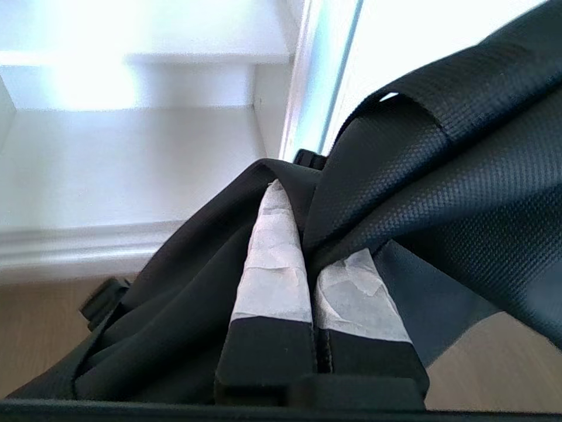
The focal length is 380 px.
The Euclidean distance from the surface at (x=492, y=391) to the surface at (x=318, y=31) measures 95.9 cm.
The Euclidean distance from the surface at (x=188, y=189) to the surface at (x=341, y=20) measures 69.6 cm.
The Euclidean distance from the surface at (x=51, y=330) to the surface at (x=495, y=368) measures 112.4 cm.
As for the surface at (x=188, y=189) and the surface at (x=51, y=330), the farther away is the surface at (x=188, y=189).
